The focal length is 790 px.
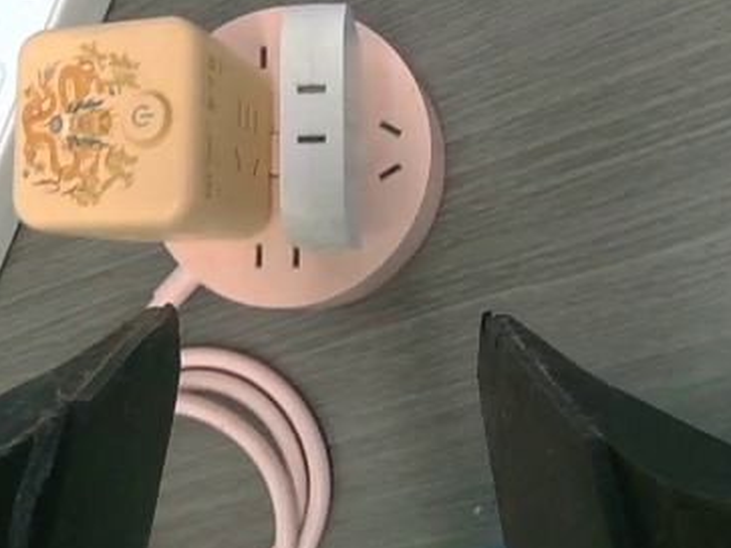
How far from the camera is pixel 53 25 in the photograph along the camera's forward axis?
0.28 metres

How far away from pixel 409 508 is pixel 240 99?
14.6 cm

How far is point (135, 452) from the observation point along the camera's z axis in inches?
4.73

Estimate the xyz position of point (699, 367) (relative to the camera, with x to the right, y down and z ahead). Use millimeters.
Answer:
(105, 29, 252)

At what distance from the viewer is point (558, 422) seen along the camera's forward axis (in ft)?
0.31

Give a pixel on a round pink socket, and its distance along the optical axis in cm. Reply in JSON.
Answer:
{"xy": [385, 188], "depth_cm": 24.8}

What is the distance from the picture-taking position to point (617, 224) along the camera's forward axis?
0.26 meters

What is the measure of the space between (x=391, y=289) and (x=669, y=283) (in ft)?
0.30

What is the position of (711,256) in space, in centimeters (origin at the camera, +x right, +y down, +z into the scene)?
(10.9, -0.6, 25.2)

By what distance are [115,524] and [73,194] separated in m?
0.12

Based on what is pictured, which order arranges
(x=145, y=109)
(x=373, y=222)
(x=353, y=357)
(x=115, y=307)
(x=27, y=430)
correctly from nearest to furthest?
(x=27, y=430) < (x=145, y=109) < (x=373, y=222) < (x=353, y=357) < (x=115, y=307)

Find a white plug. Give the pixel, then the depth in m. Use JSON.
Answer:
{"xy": [317, 127], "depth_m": 0.194}

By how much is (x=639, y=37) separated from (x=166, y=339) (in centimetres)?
19.6

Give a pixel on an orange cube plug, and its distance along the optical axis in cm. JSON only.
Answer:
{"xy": [115, 131], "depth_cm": 20.4}

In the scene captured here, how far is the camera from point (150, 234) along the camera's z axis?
219 mm

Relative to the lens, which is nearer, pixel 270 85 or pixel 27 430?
pixel 27 430

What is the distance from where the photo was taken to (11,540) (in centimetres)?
7.6

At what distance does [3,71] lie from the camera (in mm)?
282

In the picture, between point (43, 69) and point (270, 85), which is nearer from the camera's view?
point (43, 69)

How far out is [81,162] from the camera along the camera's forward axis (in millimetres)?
206
